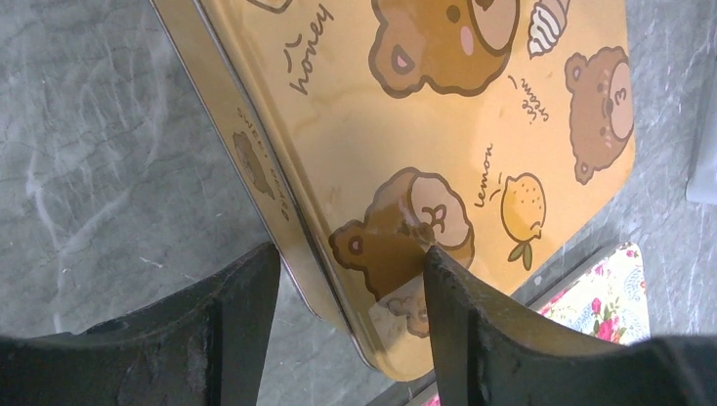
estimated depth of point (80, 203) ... 146 millimeters
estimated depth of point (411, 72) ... 133 millimeters
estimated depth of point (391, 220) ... 138 millimeters
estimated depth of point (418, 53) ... 133 millimeters
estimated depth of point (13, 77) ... 134 millimeters
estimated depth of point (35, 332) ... 143 millimeters
